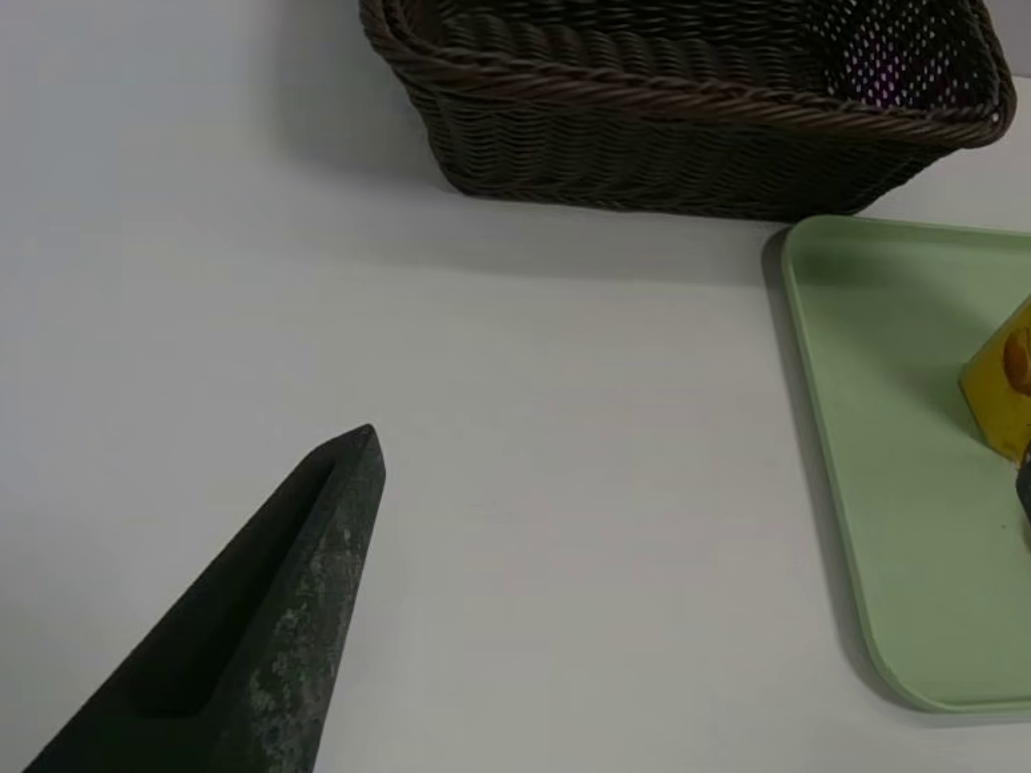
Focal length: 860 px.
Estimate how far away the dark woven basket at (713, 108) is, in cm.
39.3
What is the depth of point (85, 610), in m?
0.305
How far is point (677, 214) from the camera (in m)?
0.459
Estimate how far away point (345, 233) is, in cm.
40.9
